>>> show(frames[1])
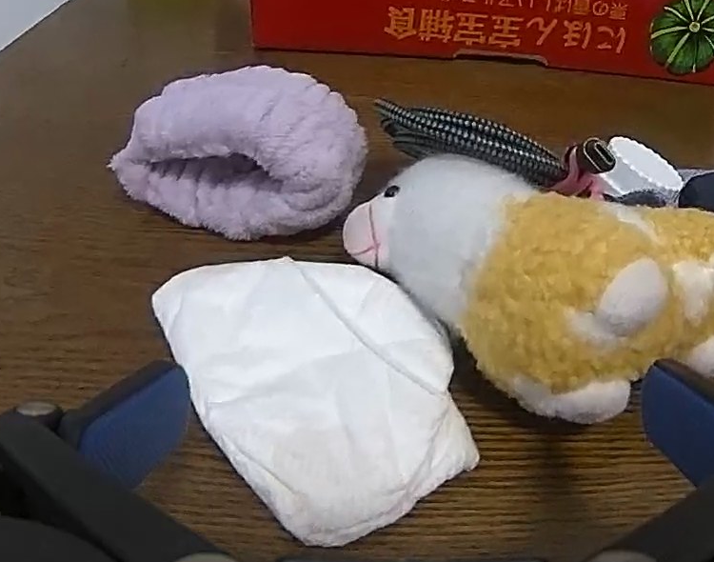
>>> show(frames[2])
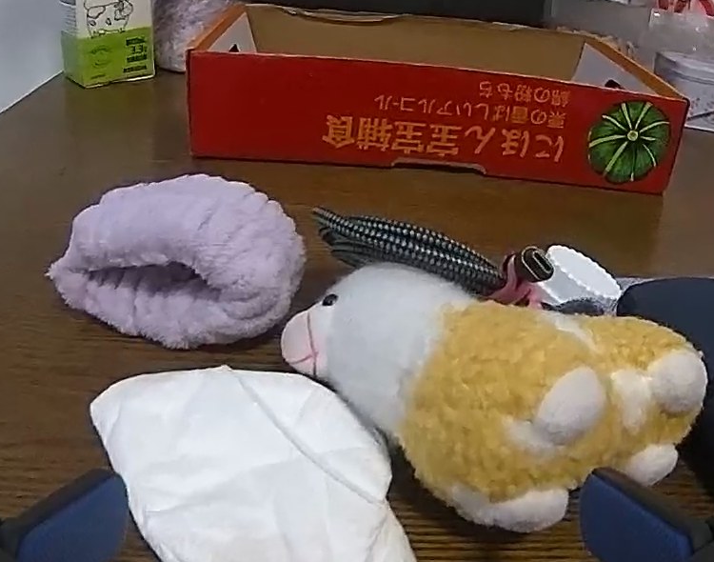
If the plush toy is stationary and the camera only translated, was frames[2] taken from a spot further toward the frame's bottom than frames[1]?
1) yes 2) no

2

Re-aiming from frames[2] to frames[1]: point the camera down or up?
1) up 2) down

2

